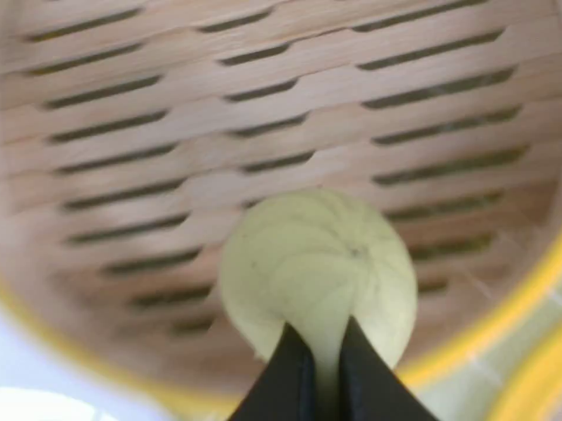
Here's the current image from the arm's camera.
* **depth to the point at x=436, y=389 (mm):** 219
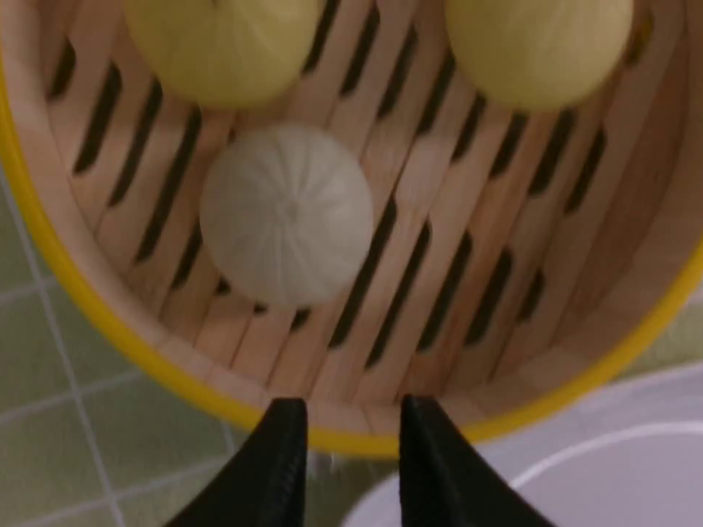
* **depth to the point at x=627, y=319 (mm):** 208
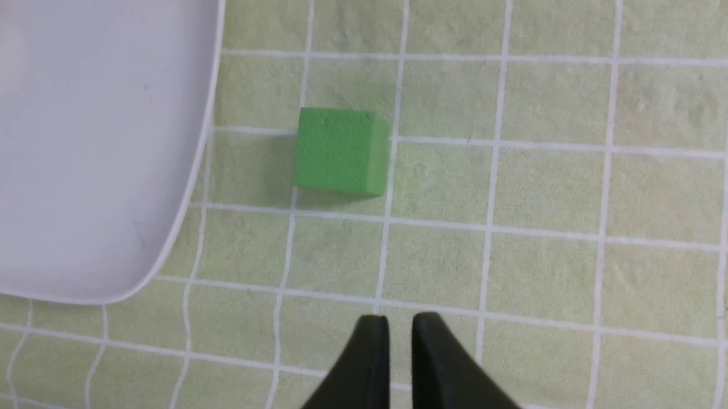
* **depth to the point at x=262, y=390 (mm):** 270
